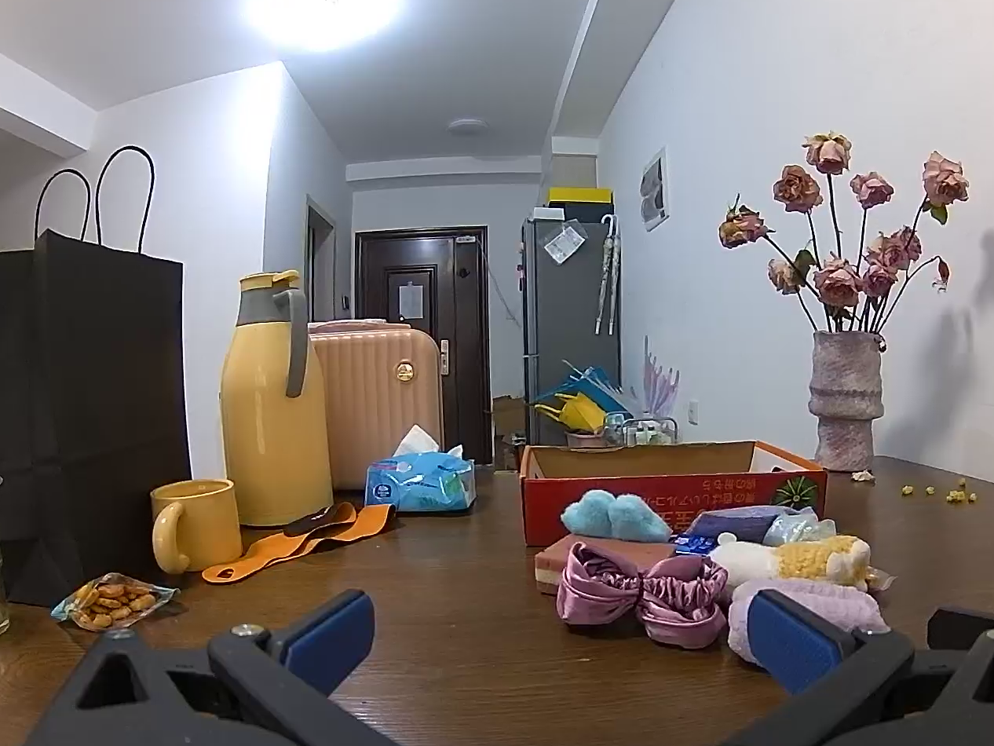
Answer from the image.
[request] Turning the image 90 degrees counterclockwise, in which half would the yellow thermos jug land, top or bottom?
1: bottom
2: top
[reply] 1
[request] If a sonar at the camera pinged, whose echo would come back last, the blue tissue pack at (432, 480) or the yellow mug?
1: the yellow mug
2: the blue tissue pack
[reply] 2
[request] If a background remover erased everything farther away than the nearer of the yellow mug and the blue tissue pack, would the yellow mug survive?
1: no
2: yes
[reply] 2
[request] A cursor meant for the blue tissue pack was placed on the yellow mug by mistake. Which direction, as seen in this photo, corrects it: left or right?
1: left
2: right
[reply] 2
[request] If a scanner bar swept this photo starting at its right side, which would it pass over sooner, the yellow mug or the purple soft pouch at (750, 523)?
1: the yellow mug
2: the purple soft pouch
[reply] 2
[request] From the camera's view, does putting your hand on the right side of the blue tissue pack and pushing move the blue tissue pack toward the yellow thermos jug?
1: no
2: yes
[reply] 2
